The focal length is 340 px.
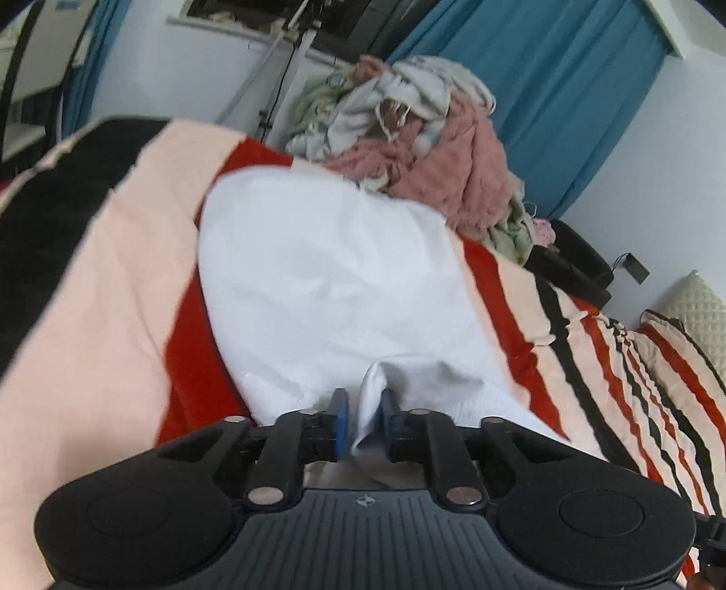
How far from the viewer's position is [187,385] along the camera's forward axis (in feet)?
0.59

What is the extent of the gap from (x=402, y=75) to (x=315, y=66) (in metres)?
0.42

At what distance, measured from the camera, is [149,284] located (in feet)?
0.67

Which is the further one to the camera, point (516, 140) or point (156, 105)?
point (516, 140)

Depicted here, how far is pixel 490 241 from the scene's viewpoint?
1.26 metres

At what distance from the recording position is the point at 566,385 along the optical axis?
48.7 cm

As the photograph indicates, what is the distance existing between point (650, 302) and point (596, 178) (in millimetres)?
898

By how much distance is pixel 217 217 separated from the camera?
0.28m

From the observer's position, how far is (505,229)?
129.0 centimetres

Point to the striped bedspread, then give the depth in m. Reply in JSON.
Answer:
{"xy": [91, 291], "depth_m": 0.171}

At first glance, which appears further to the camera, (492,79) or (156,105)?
(492,79)

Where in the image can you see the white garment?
(336,272)

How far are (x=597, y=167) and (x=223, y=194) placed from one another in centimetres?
222.6

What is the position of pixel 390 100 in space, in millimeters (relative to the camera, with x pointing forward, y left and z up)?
(913, -68, 690)

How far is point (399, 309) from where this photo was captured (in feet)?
1.10

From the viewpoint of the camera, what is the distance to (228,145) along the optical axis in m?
0.39

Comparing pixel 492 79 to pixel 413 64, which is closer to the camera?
pixel 413 64

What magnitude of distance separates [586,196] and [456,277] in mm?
1934

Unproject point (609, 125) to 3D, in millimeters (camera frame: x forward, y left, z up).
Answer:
(1430, -1483, 1187)
